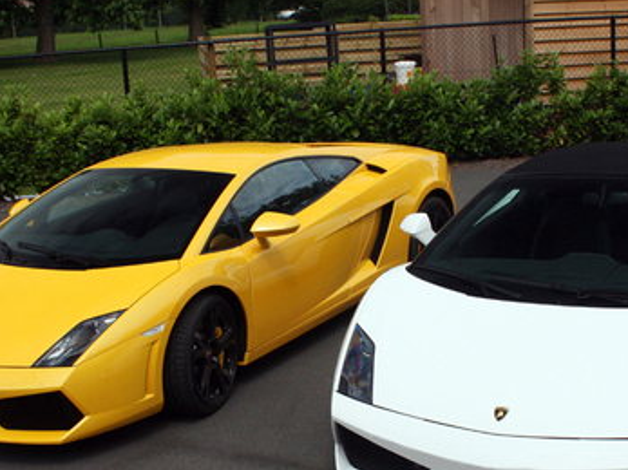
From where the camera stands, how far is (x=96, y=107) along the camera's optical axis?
452 inches

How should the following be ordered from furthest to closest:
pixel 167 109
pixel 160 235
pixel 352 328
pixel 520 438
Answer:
1. pixel 167 109
2. pixel 160 235
3. pixel 352 328
4. pixel 520 438

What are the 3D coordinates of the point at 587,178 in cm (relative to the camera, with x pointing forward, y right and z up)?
(451, 135, 28)

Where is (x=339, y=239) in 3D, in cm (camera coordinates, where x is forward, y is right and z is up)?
(578, 16, -3)

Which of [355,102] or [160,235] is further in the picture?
[355,102]

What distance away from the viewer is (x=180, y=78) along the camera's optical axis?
13187mm

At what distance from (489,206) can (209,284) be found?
1486mm

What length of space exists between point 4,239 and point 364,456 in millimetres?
2886

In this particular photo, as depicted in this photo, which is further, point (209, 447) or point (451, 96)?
point (451, 96)

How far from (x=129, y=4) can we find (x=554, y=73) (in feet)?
93.6

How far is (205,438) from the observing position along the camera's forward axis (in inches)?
181

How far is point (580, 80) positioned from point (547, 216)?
12.9 metres

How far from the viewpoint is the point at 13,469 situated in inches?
173

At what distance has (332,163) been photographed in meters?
6.21

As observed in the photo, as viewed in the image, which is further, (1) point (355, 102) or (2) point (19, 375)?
(1) point (355, 102)

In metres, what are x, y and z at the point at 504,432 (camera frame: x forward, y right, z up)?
(3.25, 0.67, -0.70)

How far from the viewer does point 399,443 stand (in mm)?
3401

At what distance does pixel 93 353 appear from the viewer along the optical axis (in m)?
4.29

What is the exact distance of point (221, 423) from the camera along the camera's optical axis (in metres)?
4.74

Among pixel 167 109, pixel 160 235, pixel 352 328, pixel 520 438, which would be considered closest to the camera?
pixel 520 438

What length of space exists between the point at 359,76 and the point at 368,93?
37cm

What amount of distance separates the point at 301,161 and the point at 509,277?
86.7 inches

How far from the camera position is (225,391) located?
16.2 ft
